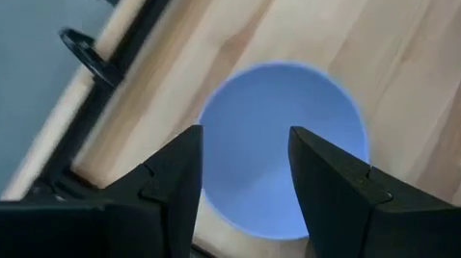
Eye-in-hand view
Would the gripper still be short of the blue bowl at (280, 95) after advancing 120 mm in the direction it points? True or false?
True.
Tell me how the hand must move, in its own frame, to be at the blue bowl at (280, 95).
44 mm to the right, 55 mm down and 183 mm forward.
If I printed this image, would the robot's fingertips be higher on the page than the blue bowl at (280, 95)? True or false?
False.
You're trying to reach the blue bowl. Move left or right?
right
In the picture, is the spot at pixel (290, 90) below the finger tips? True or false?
False.
